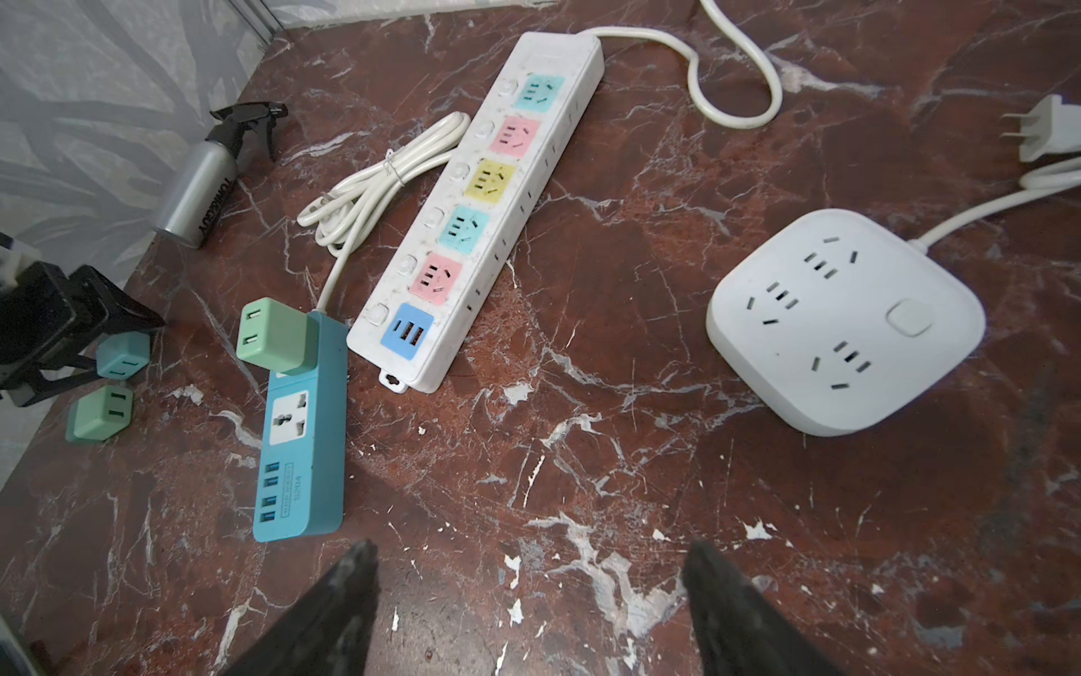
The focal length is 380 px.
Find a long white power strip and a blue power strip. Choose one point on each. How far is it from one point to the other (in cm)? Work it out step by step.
Long white power strip: at (422, 306), depth ≈ 28.3 cm
Blue power strip: at (302, 458), depth ≈ 27.3 cm
Gap across the image ≈ 13.2 cm
Depth gap = 28.3 - 27.3 = 1.0 cm
Total distance = √(gap across the image² + depth gap²) = √(13.2² + 1.0²) = 13.2 cm
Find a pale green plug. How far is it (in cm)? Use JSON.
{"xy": [279, 332], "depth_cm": 26.8}
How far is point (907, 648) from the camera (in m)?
0.173
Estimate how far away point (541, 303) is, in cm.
28.7
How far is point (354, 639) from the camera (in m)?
0.082
